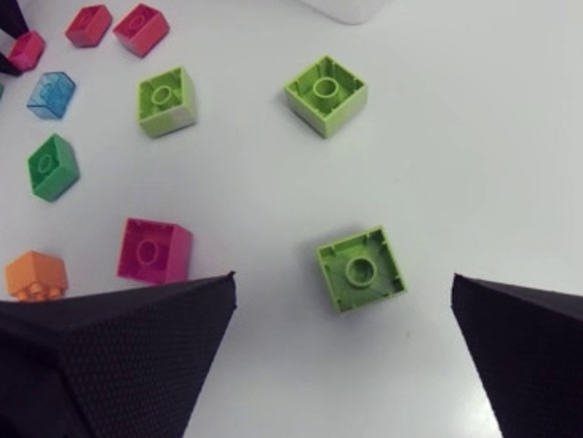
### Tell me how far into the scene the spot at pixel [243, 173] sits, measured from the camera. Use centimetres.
Depth: 19.8 centimetres.

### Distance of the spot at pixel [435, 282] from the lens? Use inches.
Depth: 6.5 inches.

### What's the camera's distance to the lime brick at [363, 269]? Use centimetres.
15.9 centimetres or so.

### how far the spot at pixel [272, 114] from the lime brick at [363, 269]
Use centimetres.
About 10.5 centimetres, straight-line.

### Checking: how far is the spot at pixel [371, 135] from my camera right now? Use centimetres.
I'd say 19.2 centimetres.

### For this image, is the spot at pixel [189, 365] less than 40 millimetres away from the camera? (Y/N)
N.

